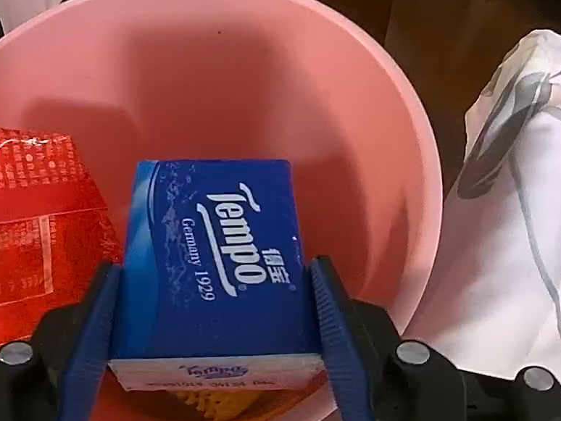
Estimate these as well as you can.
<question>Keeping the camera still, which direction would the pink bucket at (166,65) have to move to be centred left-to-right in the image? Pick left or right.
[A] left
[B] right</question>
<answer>[B]</answer>
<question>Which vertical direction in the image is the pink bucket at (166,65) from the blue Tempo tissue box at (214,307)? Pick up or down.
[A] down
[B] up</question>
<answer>[B]</answer>
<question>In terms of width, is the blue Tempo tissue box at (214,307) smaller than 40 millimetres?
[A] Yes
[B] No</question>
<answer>[B]</answer>
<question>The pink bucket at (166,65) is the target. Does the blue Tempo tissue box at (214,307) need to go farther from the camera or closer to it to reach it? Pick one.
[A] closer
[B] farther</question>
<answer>[B]</answer>
